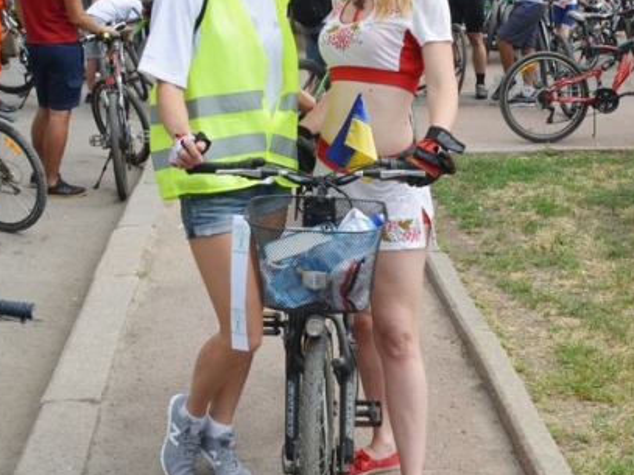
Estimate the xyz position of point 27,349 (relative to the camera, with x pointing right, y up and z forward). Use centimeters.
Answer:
(-138, -53, 585)

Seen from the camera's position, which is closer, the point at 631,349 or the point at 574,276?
the point at 631,349

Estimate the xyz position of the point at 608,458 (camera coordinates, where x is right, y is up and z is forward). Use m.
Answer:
(1.01, -0.77, 4.18)

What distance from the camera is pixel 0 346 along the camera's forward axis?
5879 mm

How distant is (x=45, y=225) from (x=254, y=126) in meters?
4.54

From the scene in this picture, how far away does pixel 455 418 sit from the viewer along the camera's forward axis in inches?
186

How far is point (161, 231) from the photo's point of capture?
7537 mm

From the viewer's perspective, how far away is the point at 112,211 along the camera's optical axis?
8396 mm

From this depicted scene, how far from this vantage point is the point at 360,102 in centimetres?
349

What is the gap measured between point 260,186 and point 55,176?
522 centimetres

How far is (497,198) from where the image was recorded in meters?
7.86

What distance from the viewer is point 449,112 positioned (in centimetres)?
357

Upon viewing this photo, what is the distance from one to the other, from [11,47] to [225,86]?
21.6 feet

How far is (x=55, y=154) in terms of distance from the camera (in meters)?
8.44

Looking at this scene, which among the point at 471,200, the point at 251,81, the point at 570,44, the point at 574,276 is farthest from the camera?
the point at 570,44

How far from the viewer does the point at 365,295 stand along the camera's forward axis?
3273 mm

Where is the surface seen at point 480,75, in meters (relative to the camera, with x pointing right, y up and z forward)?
(1.68, 1.66, 12.23)

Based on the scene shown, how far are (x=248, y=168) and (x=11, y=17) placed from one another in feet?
36.7

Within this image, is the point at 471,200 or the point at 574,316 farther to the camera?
the point at 471,200

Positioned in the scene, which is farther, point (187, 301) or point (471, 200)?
point (471, 200)

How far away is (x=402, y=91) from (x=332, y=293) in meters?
0.83

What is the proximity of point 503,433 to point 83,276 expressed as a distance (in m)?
3.19

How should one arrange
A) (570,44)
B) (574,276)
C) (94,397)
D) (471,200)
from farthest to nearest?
(570,44)
(471,200)
(574,276)
(94,397)
